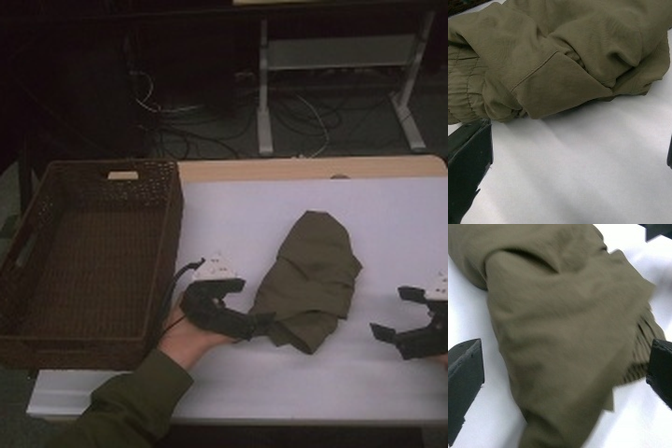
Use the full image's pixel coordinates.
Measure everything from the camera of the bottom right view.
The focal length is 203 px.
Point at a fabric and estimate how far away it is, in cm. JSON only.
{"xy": [565, 326], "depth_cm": 12.2}
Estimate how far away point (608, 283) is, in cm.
13.9
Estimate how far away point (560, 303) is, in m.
0.13
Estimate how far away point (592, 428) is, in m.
0.11
